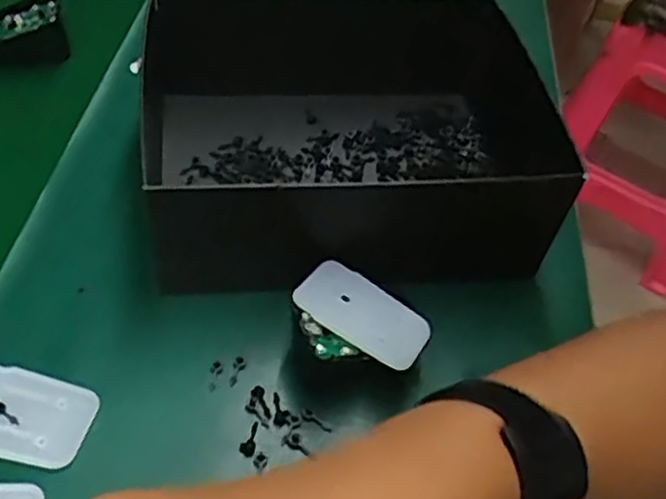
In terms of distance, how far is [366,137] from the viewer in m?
0.503

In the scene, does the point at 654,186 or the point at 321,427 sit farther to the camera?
the point at 654,186

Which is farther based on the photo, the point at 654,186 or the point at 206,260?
the point at 654,186

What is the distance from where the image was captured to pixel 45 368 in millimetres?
362

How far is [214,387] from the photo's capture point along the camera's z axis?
0.371 meters

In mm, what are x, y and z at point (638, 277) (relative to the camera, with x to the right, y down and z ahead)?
(606, 56, 1429)

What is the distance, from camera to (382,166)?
0.489 metres

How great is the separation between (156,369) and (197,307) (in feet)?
0.145

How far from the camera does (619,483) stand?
31.4cm

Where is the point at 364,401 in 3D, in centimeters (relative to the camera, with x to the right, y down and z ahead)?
(1.6, 7.9, 37.4)

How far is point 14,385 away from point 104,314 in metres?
0.058

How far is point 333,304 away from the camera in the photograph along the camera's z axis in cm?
36.6

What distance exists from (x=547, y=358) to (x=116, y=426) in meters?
0.207

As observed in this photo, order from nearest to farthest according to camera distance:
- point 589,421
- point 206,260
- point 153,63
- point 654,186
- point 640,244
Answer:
point 589,421
point 206,260
point 153,63
point 640,244
point 654,186

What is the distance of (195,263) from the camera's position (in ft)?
1.248

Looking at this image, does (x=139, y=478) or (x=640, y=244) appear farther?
(x=640, y=244)

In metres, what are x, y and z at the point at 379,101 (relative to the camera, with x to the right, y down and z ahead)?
(0.034, -0.110, 0.527)

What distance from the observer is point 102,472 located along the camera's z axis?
0.333 meters

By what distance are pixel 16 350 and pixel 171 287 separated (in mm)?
85

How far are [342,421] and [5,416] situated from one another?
166mm

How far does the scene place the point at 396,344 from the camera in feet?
1.181

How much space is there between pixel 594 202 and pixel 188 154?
990 millimetres

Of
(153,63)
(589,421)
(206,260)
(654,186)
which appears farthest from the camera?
(654,186)
